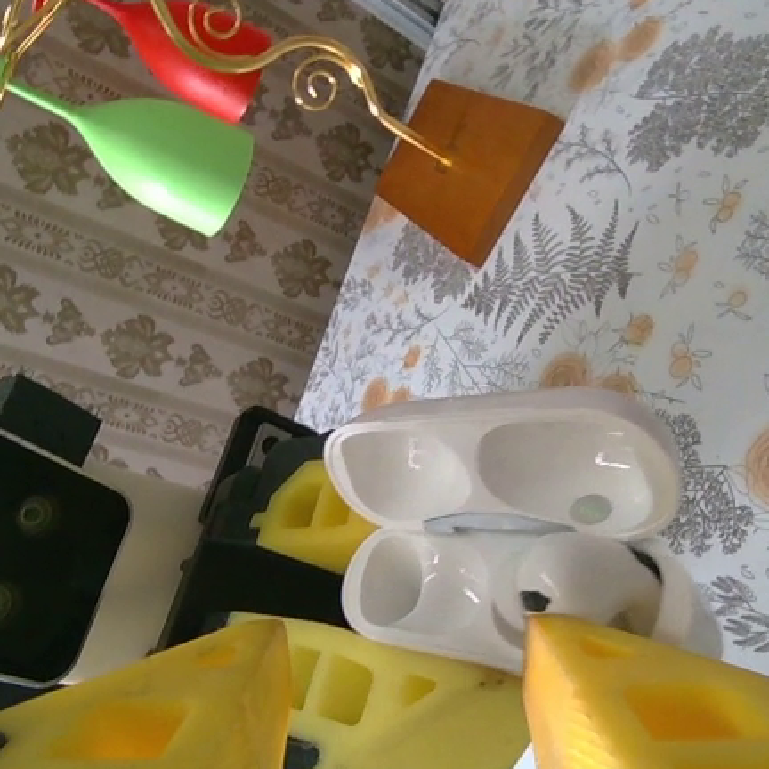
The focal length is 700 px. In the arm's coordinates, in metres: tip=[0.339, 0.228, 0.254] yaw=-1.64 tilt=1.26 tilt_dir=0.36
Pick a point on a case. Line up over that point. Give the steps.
Case: at (502, 474)
Going straight down, the gripper lands at: (490, 664)
Error right in the picture ≈ 0.012 m
Error up in the picture ≈ 0.024 m
Picture right, in the arm's axes = (cos(yaw), sin(yaw)) = (cos(-1.64), sin(-1.64)) = (-0.069, -0.998)
Picture up, in the arm's axes = (-sin(yaw), cos(yaw)) = (0.998, -0.069)
Move = error right × picture right + error up × picture up = 0.012 × (-0.069, -0.998) + 0.024 × (0.998, -0.069) = (0.023, -0.014) m
New position = tip + move = (0.339, 0.228) + (0.023, -0.014) = (0.362, 0.214) m
Length of the move = √(0.023² + (-0.014)²) = 0.027 m
Already lined up (within 0.02 m)? 0.027 ≥ 0.02, so no
